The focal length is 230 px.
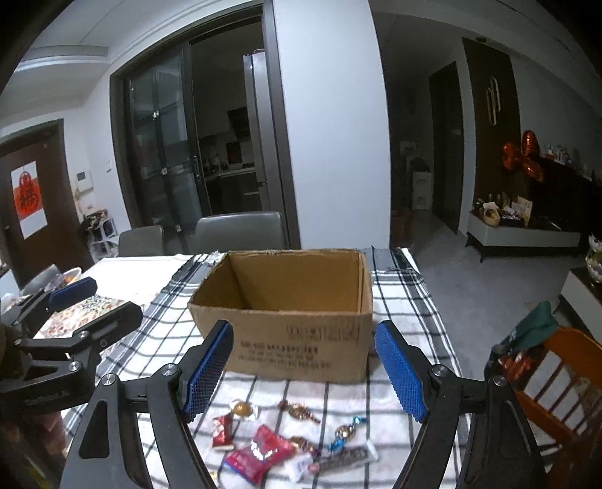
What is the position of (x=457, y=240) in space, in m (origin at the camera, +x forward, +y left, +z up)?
(2.221, -1.740, 0.212)

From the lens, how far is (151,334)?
43.0 centimetres

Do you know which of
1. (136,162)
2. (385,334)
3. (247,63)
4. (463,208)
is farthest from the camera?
(463,208)

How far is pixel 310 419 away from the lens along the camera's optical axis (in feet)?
0.86

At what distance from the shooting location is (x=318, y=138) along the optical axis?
1223 millimetres

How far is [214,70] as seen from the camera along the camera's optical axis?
98.61 inches

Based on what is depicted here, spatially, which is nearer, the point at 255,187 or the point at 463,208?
the point at 463,208

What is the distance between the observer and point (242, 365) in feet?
1.05

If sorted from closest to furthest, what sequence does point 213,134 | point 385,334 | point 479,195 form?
point 385,334, point 479,195, point 213,134

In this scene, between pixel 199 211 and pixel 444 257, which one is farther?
pixel 444 257

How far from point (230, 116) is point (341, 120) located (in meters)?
2.81

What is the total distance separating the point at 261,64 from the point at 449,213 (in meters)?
2.67

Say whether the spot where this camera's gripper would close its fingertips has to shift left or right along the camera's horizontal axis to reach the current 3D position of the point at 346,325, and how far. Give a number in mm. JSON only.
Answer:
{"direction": "right", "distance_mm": 45}

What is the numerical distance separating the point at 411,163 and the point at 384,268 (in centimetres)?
323.4

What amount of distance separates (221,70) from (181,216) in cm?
270.3

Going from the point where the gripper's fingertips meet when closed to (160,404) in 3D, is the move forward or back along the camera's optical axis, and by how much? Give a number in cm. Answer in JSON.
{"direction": "back", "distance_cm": 7.4}

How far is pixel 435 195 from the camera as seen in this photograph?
291.4cm

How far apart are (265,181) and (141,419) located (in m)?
1.63

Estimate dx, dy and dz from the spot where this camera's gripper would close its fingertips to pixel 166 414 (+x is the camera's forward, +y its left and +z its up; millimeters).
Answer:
(-77, 46, -13)

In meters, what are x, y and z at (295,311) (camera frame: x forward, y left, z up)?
(0.437, 0.016, -0.100)

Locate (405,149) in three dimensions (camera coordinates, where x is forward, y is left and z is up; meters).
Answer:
(3.040, -1.548, 1.677)

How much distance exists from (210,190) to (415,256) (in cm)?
299.5

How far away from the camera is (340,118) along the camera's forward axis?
114.4cm

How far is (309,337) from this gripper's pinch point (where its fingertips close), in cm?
14.2

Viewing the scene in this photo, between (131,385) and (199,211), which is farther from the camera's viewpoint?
(199,211)

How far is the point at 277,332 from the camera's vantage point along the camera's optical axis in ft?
0.86

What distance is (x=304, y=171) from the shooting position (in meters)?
1.33
